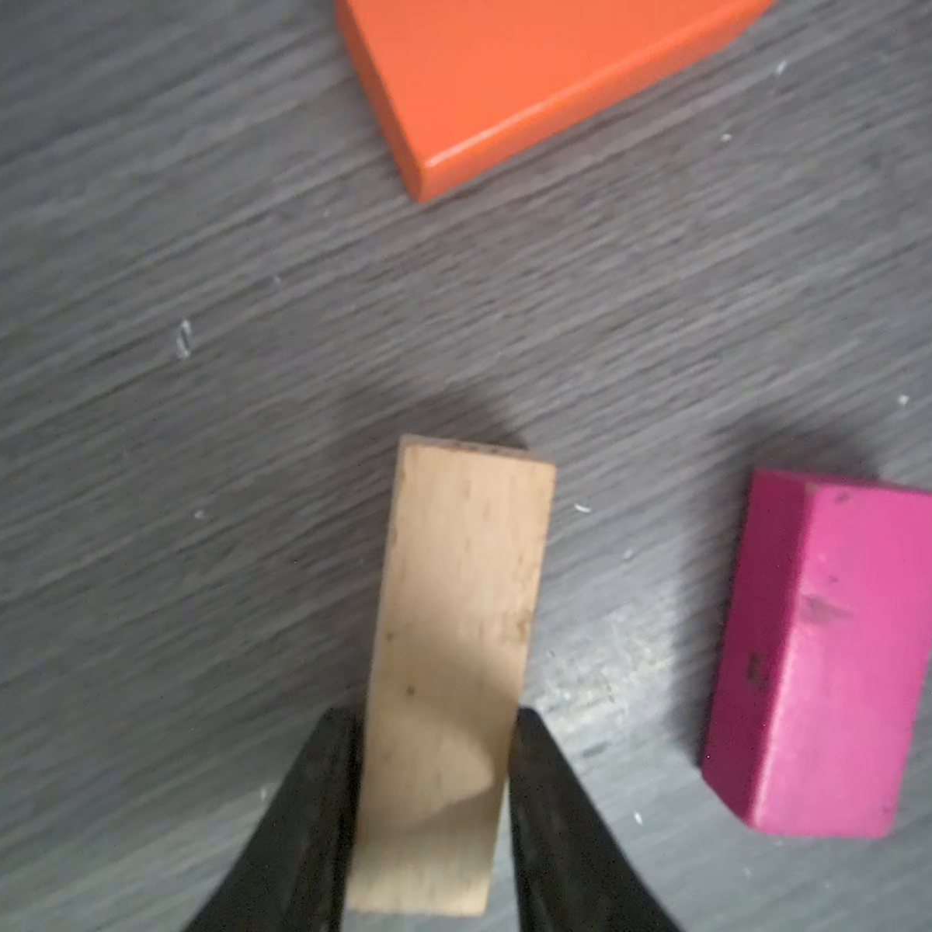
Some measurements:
Judging from the image, the magenta block located at (830, 653) is about 0.060 meters long.
A string stretched from the tan block located at (458, 613) to the magenta block located at (830, 653) would measure 0.064 meters.
The magenta block located at (830, 653) sits 0.087 meters from the camera.
